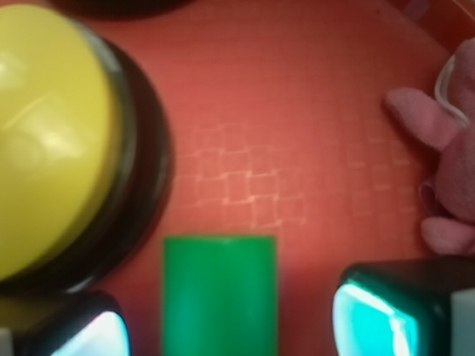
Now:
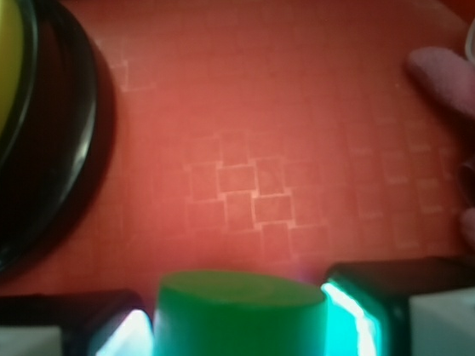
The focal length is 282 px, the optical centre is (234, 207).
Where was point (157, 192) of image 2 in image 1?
[201, 194]
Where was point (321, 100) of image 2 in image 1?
[326, 125]
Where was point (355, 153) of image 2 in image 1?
[350, 168]
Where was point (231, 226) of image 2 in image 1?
[258, 221]
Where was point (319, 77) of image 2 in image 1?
[325, 107]
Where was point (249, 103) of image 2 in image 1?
[272, 125]
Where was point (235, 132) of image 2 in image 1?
[261, 148]
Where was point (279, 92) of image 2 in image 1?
[295, 118]
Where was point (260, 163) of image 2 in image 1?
[280, 174]
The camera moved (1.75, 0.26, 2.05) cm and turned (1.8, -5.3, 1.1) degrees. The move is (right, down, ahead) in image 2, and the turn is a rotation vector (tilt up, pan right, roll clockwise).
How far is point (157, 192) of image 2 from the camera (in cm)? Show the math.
In image 1: (201, 194)
Lens distortion: small
With the camera's turn undone = (201, 194) rotated by (-1.8, 5.3, -1.1) degrees = (227, 203)
Parallax in x = 227 - 157 = 70 px
Pixels from centre = 227 - 234 = -7 px
Depth = (focal length · move right - pixels from centre · move ahead) / parallax = (282 · 1.75 - (-7) · 2.05) / 70 = (493.5 - (-14.35)) / 70 = 507.85 / 70 = 7.3 cm
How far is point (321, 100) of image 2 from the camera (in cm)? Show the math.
In image 1: (326, 125)
Lens distortion: small
With the camera's turn undone = (326, 125) rotated by (-1.8, 5.3, -1.1) degrees = (353, 130)
Parallax in x = 353 - 321 = 32 px
Pixels from centre = 353 - 234 = 119 px
Depth = (focal length · move right - pixels from centre · move ahead) / parallax = (282 · 1.75 - 119 · 2.05) / 32 = (493.5 - 243.95) / 32 = 249.55 / 32 = 7.8 cm
